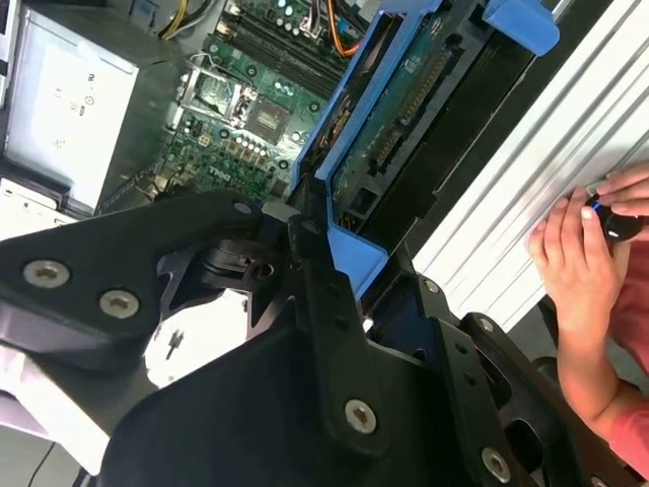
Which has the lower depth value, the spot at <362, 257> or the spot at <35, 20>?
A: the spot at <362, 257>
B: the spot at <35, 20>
A

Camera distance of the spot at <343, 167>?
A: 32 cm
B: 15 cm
B

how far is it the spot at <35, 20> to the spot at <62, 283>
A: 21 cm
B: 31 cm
B

